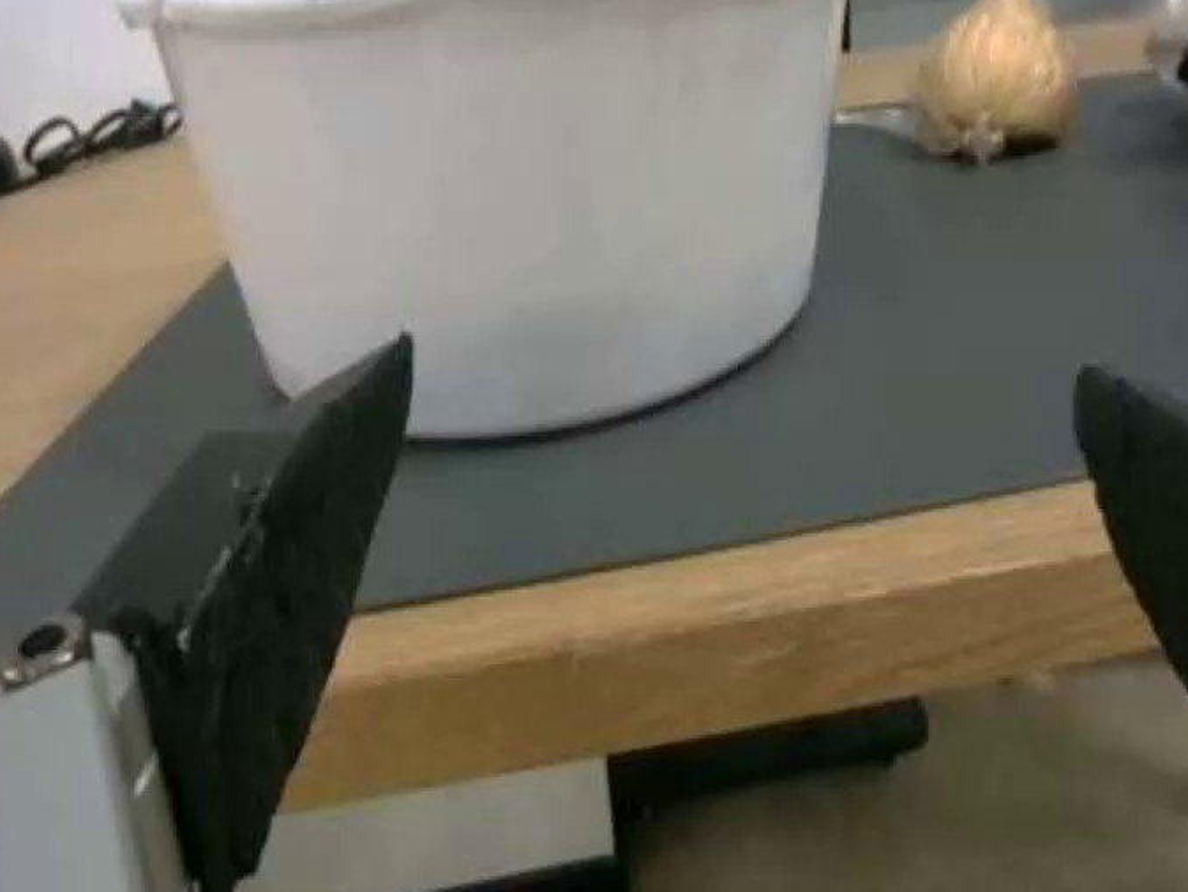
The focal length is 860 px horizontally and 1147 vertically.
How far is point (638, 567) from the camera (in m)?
0.199
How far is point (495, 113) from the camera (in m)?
0.194
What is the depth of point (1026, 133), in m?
0.417
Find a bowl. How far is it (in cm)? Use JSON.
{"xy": [505, 166], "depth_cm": 20.0}
